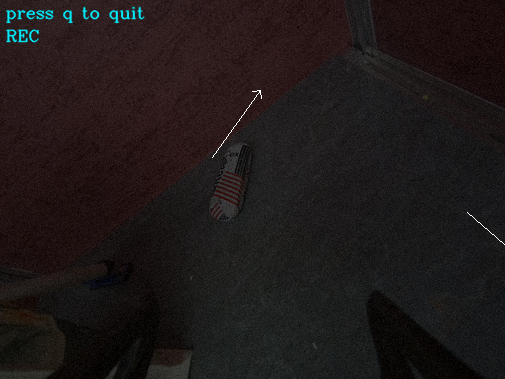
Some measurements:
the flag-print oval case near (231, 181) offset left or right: left: 6 cm
